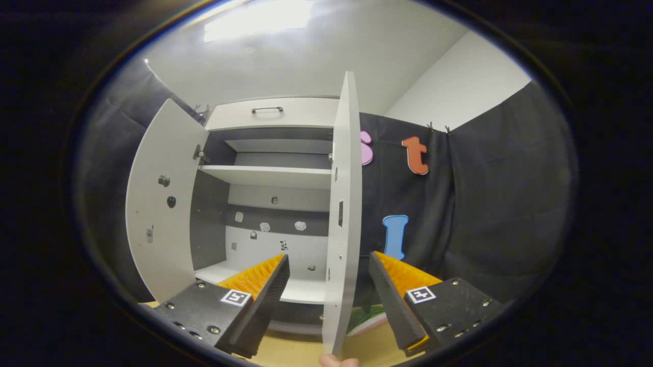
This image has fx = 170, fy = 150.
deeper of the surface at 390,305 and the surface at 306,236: The surface at 306,236.
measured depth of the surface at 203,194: 50.2 cm.
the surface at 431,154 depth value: 88.7 cm.
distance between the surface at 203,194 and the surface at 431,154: 123.7 cm.
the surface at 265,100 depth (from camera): 52.6 cm.
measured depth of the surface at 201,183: 48.0 cm.
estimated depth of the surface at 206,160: 48.9 cm.
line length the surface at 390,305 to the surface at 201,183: 65.8 cm.
